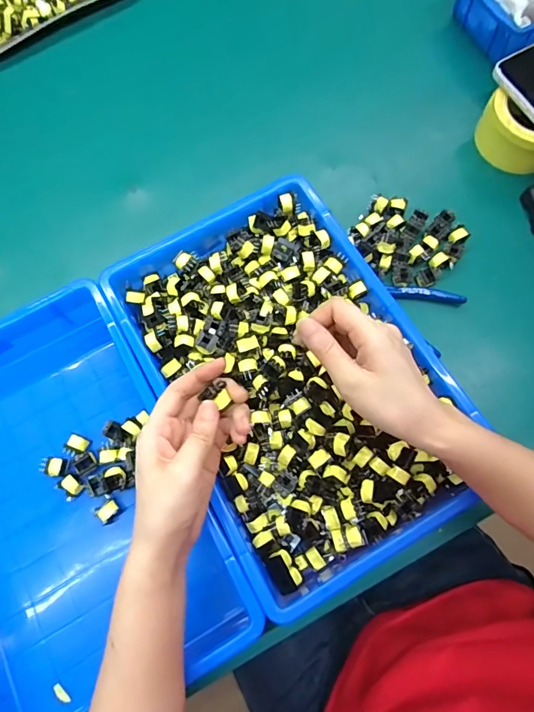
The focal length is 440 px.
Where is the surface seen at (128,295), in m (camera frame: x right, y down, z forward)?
(-0.147, -0.064, 0.468)

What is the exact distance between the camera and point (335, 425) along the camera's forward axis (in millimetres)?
399

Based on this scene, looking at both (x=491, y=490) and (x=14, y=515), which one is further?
(x=14, y=515)

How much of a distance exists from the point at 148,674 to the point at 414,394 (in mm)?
260

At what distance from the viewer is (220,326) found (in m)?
0.439

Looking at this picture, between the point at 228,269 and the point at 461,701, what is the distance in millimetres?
411

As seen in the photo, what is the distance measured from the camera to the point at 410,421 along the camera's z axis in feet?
1.013

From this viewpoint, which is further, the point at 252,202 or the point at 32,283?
the point at 32,283

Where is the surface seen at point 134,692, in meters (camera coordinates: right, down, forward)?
(-0.087, 0.219, 0.288)

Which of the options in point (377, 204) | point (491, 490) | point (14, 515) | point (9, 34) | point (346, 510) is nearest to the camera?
point (491, 490)

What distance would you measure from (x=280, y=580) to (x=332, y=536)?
58 mm

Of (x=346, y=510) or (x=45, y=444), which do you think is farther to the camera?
(x=45, y=444)

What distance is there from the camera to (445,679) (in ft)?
1.095

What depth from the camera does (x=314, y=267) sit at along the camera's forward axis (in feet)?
1.482

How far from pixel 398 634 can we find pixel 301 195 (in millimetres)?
464

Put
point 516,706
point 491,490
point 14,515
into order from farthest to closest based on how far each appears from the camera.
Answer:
point 14,515, point 491,490, point 516,706

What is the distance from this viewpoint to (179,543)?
0.995 feet

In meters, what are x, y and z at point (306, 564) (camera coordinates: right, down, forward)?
(0.036, 0.188, 0.400)

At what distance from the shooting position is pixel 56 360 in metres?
0.480

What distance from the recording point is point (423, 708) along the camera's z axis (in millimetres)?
315

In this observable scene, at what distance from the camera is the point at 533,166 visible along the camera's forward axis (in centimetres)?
50.3

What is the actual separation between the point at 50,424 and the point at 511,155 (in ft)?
1.961

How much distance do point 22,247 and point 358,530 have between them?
2.060 ft
